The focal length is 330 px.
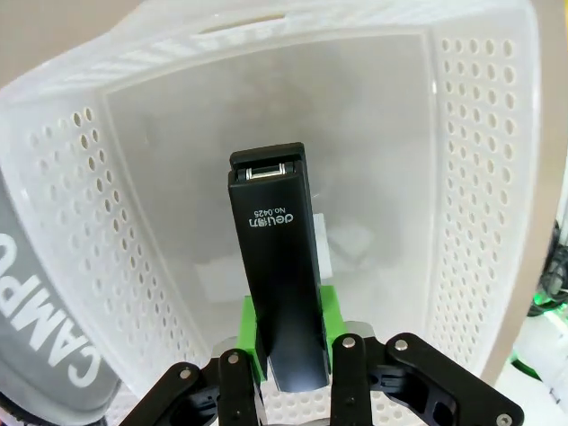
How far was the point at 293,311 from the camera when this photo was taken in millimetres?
134

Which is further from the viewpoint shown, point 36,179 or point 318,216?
point 318,216

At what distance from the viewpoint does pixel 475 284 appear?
0.170 meters

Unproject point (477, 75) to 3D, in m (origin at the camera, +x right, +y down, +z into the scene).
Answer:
(0.092, -0.066, 0.126)

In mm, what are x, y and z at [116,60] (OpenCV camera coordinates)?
(-70, -65, 115)

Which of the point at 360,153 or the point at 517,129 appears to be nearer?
the point at 517,129

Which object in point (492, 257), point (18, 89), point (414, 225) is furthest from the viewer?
point (414, 225)

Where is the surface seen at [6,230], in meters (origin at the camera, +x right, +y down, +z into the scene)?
(-0.186, 0.010, 0.162)

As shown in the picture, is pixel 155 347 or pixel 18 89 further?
pixel 155 347

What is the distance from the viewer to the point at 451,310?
20.0 cm

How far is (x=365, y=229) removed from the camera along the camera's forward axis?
0.699 feet

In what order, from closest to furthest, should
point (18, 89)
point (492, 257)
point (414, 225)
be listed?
point (18, 89) < point (492, 257) < point (414, 225)

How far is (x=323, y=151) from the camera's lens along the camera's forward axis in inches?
7.31

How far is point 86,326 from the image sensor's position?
13.2 cm

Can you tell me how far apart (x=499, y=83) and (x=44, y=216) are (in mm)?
207

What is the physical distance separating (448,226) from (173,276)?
0.585 ft

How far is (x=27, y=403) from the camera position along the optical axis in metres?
0.132

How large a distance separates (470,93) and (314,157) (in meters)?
0.094

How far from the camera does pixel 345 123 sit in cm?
18.1

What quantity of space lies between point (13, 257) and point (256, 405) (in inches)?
7.93

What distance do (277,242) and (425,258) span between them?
13.5cm

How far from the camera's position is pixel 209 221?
19.0 cm

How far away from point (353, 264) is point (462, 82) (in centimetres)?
13.9
